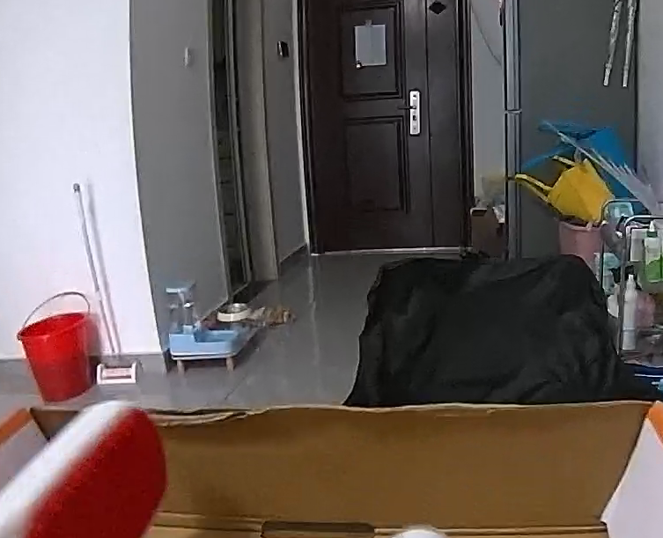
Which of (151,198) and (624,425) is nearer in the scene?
(624,425)

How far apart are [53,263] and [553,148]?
215.2cm

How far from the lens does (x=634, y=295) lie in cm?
164.5

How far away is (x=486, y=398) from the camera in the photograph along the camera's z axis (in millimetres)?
1263

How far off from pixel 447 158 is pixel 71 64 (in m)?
2.693

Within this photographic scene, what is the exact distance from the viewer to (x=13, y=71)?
256.4 centimetres

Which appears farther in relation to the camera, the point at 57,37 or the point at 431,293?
the point at 57,37

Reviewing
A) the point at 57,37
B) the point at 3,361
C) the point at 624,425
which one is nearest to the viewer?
the point at 624,425

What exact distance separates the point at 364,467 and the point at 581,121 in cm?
260.6

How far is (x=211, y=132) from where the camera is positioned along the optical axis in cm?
332.9

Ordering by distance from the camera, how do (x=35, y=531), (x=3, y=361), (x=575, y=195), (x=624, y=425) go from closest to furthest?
1. (x=35, y=531)
2. (x=624, y=425)
3. (x=575, y=195)
4. (x=3, y=361)

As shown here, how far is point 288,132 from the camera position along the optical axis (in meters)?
4.405

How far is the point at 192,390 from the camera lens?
2.525 metres

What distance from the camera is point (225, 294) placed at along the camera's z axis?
342.0 centimetres

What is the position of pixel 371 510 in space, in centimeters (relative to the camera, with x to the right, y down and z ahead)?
(1.7, 11.6, 30.2)

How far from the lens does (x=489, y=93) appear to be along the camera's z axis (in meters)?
4.283

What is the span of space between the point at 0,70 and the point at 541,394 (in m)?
2.620

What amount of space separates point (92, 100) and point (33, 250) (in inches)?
27.56

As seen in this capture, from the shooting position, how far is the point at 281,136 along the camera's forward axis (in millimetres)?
4268

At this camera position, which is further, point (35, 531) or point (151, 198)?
point (151, 198)

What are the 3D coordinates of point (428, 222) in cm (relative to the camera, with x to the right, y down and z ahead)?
(66.5, -32.9, 455.5)

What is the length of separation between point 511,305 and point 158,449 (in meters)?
1.107

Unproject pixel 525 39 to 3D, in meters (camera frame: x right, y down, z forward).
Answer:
(0.756, -0.992, 2.565)
